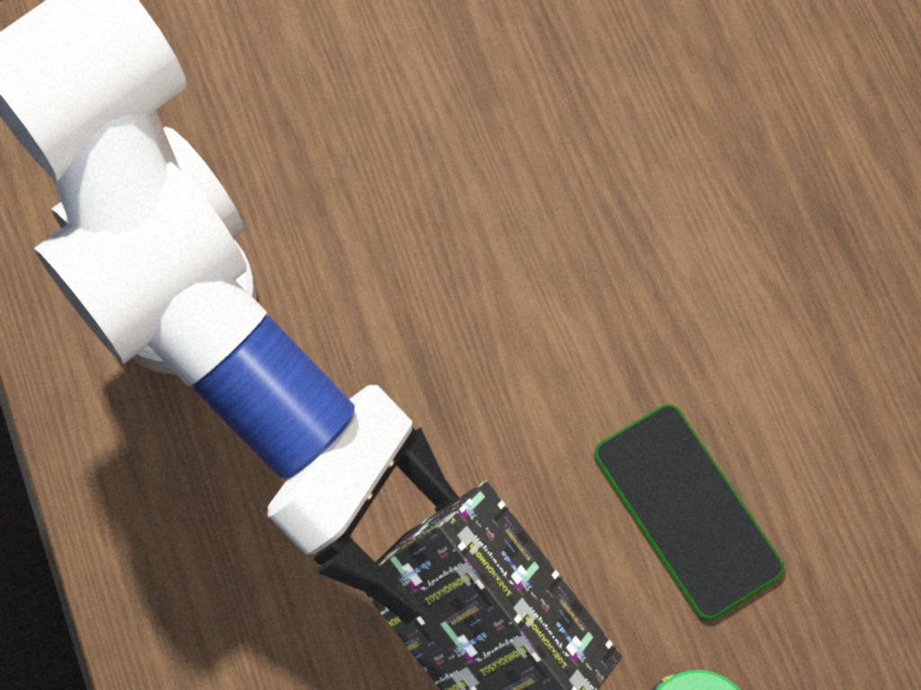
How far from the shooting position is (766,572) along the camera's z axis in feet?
4.121

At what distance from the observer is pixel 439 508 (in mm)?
1143

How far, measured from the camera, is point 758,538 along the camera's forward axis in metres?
1.264

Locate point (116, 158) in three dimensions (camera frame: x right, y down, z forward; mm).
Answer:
(-187, -101, 1018)

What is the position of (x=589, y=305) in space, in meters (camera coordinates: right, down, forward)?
(0.091, -0.028, 1.326)

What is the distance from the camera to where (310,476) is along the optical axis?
1.049m

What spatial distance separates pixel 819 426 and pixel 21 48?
0.610 meters

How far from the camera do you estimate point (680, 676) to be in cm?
112.0

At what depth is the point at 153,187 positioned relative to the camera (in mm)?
1033

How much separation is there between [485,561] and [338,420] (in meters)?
0.118

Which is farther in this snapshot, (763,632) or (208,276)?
(763,632)

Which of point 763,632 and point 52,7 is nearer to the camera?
point 52,7

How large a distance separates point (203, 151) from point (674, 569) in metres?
0.454

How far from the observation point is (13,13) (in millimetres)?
1399

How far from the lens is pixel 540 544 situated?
127.0 cm

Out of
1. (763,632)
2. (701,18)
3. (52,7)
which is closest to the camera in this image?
(52,7)

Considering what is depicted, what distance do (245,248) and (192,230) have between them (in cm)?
30.3

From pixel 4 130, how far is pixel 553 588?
1.821 ft

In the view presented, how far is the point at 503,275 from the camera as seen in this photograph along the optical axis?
133.3 cm

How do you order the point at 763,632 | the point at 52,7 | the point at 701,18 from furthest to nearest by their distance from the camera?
the point at 701,18 > the point at 763,632 > the point at 52,7

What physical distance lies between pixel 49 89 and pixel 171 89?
7.1cm

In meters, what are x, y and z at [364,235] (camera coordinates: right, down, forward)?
(-0.069, -0.078, 1.343)
